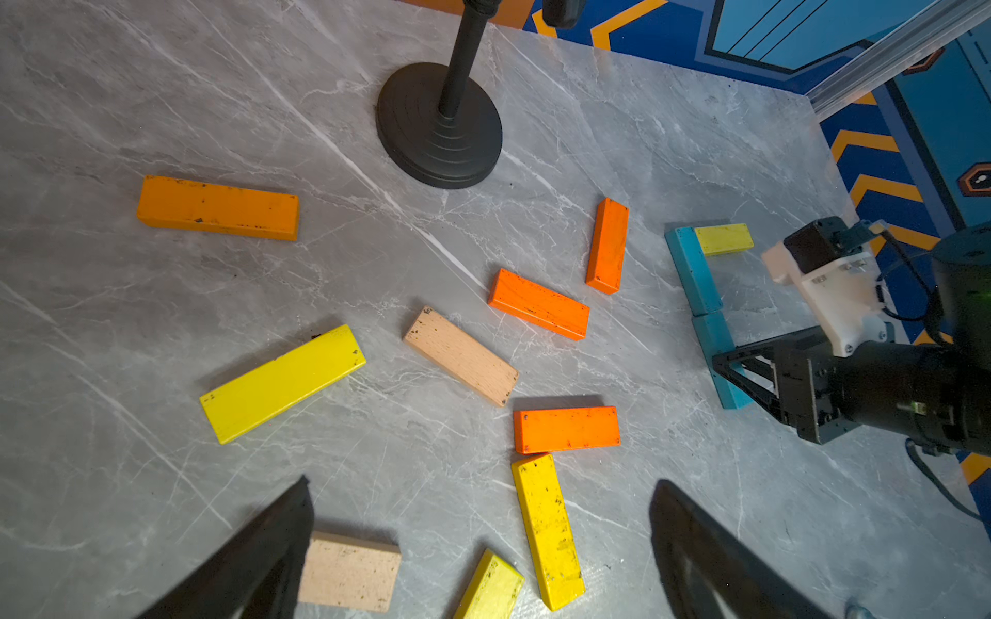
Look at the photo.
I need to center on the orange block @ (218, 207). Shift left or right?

left

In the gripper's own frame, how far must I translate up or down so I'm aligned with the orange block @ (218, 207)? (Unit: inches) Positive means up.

1.5

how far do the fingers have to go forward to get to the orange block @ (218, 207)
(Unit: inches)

6.7

